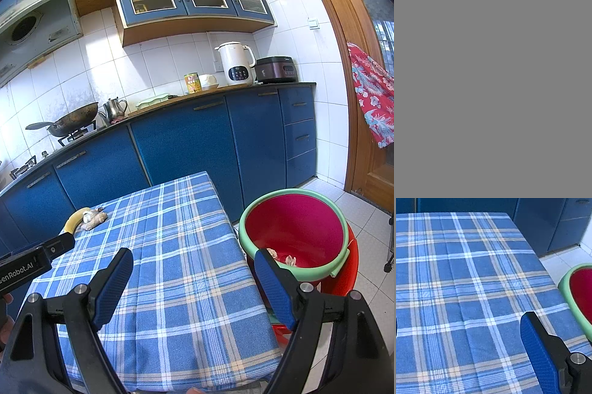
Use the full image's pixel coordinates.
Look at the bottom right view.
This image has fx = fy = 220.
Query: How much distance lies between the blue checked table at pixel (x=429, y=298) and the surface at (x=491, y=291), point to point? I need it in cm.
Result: Approx. 10.0 cm
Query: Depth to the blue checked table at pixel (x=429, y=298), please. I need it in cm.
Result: Approx. 32.5 cm
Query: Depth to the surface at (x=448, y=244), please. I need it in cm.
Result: Approx. 41.9 cm
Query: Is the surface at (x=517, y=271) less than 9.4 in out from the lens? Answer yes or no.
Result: No
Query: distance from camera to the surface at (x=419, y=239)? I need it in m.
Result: Approx. 0.412 m
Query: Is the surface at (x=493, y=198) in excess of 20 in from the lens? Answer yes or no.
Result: Yes
